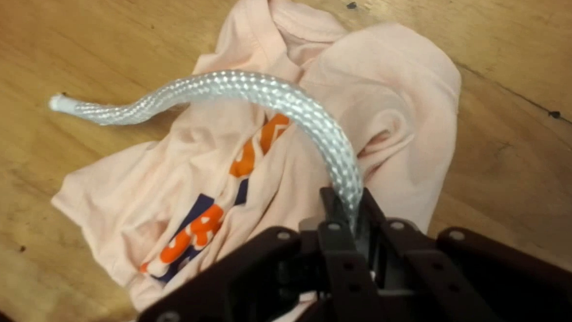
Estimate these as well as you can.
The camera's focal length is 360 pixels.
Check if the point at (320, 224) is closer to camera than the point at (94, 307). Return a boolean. True
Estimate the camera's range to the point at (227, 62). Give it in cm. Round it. Approximately 25 cm
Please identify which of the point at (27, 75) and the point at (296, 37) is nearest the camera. The point at (296, 37)
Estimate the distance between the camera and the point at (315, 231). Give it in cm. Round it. Approximately 13 cm
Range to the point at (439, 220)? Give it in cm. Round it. Approximately 24 cm
